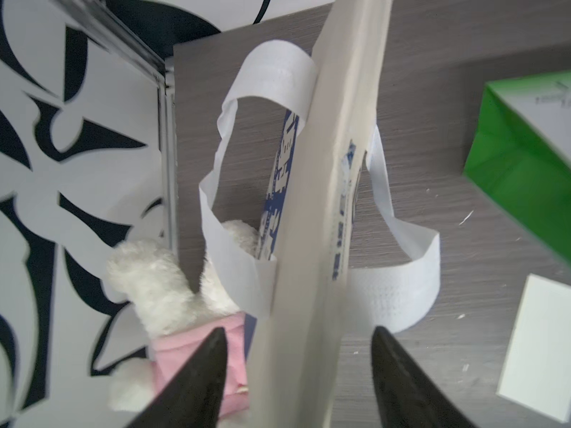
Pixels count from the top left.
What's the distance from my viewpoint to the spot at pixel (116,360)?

The spot at pixel (116,360) sits about 14.1 in away.

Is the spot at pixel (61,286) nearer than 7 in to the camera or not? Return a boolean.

false

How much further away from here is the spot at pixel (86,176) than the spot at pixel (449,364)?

Approximately 2.0 in.

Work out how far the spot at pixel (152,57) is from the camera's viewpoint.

17.1 in or so.

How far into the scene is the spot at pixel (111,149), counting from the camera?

About 15.0 in.

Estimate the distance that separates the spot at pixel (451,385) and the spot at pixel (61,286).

About 19.1 in apart.

